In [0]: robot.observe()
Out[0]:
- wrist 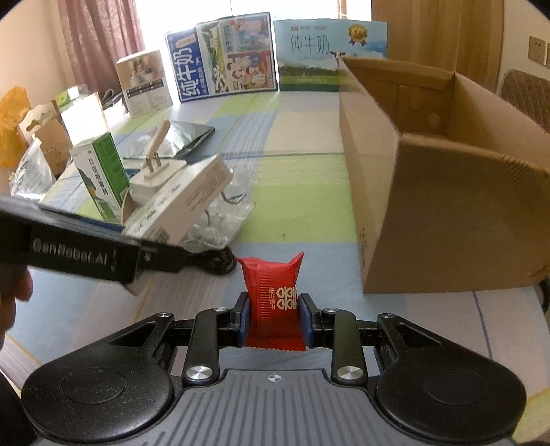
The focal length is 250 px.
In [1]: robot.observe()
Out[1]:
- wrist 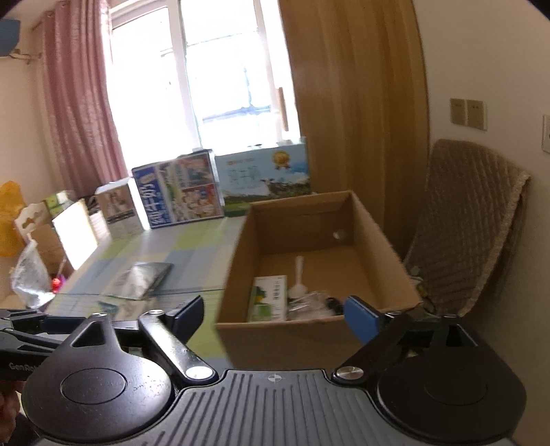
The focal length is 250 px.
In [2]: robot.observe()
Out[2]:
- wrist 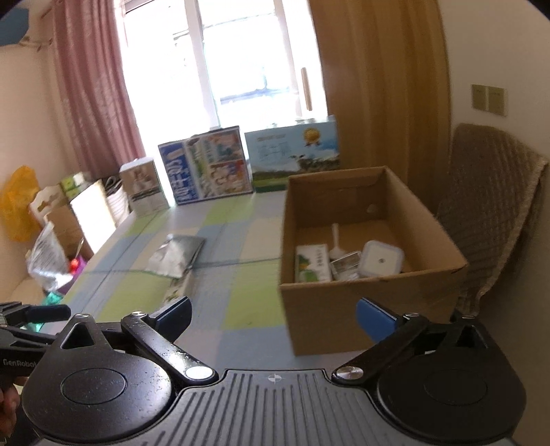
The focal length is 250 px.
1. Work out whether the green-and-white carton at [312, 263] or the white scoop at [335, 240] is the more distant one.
It's the white scoop.
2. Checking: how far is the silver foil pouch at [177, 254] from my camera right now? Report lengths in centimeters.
48.1 cm, roughly.
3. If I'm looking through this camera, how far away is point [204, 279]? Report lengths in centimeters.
Around 48.2 cm.
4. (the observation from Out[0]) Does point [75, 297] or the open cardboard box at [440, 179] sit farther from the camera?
Farther: point [75, 297]
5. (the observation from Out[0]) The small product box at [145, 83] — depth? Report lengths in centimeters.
The camera is 53.5 cm from the small product box at [145, 83].
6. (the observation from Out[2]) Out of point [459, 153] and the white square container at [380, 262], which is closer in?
The white square container at [380, 262] is the nearer one.
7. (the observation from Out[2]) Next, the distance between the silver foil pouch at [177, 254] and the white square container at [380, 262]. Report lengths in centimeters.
I get 36.7 cm.
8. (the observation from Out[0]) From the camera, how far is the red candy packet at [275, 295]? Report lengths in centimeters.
I'd estimate 12.6 cm.
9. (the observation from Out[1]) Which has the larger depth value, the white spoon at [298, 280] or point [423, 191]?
The more distant is point [423, 191].
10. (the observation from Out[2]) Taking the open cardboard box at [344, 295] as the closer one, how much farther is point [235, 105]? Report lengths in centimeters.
by 141.5 cm
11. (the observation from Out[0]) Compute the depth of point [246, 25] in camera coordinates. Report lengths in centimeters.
Its depth is about 44.7 cm.
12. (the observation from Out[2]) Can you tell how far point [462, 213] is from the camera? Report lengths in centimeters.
67.4 cm from the camera.
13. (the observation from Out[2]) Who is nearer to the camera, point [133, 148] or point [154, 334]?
That's point [154, 334].
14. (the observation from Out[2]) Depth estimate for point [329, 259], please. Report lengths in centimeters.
That's 44.5 cm.
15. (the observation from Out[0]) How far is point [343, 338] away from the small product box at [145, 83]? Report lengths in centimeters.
The distance is about 73.4 cm.
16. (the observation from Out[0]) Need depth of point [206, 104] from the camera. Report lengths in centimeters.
Close to 56.2 cm.
